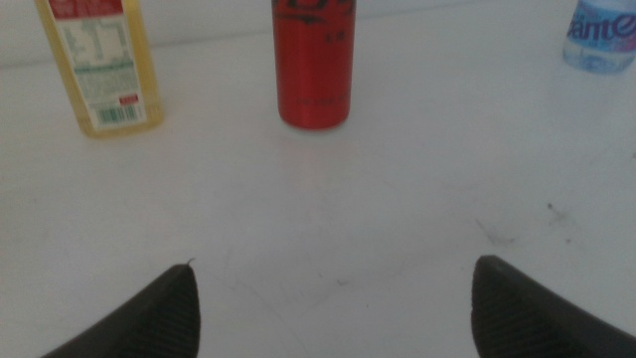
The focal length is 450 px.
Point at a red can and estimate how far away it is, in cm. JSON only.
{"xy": [314, 23], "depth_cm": 28.2}
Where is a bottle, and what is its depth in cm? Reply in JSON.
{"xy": [93, 29], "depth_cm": 28.4}
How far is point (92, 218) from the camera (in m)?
0.267
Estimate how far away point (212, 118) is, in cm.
36.3
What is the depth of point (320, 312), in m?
0.218
